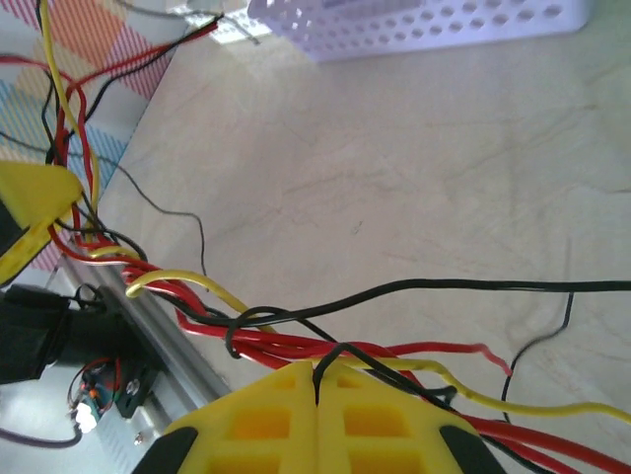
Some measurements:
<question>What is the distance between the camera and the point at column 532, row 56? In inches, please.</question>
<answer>10 in</answer>
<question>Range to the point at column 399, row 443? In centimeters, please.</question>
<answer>6 cm</answer>
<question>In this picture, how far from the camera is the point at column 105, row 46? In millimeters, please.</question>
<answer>622 mm</answer>
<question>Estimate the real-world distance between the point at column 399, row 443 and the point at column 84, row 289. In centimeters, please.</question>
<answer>59 cm</answer>
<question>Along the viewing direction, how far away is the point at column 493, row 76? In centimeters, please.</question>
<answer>26 cm</answer>
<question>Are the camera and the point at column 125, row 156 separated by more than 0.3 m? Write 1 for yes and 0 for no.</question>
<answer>1</answer>
